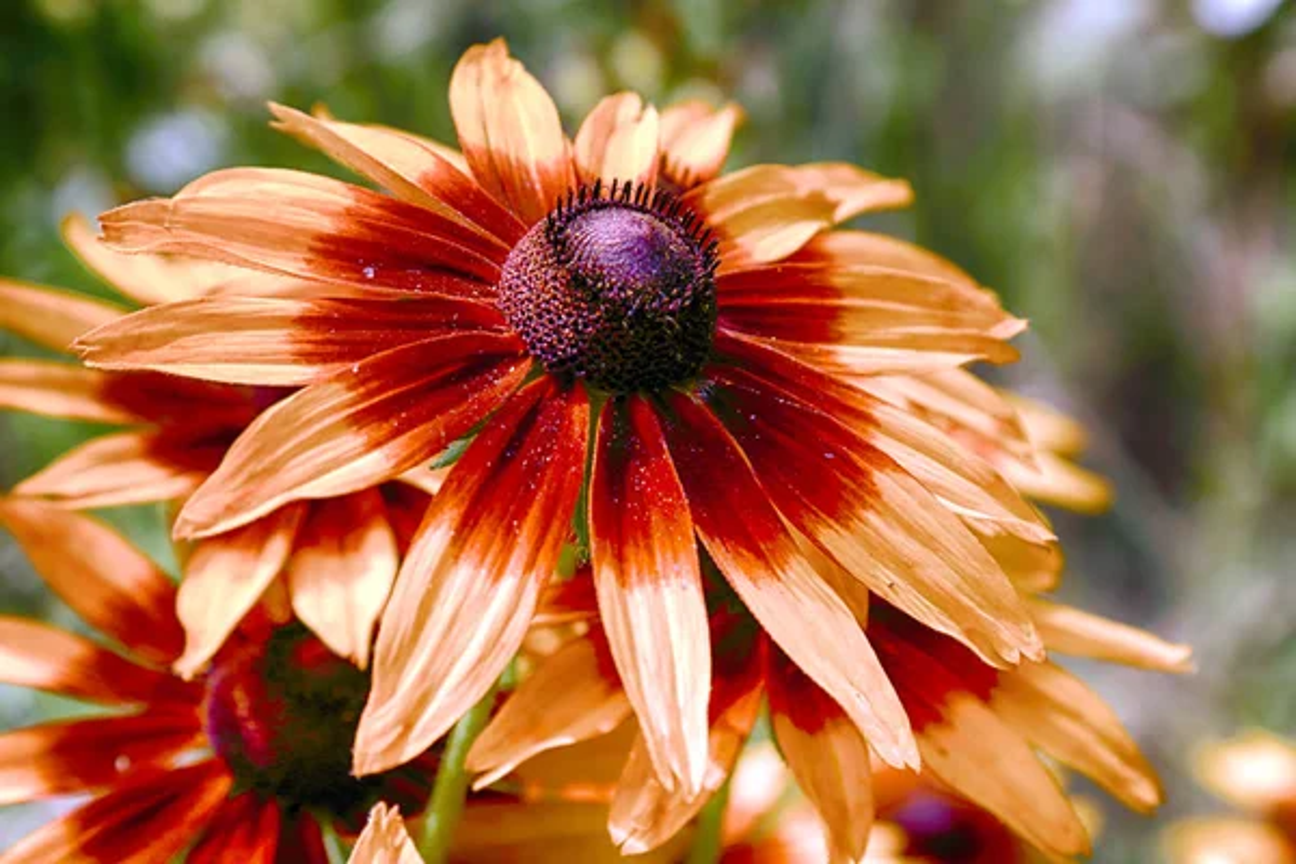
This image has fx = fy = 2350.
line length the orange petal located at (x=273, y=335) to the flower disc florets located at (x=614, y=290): 3.1 cm
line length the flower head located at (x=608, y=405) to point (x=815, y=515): 2.2 cm
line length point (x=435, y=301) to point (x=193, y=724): 5.0 cm
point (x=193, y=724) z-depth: 22.8 cm
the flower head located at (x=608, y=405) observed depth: 21.1 cm
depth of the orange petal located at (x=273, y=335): 20.0 cm
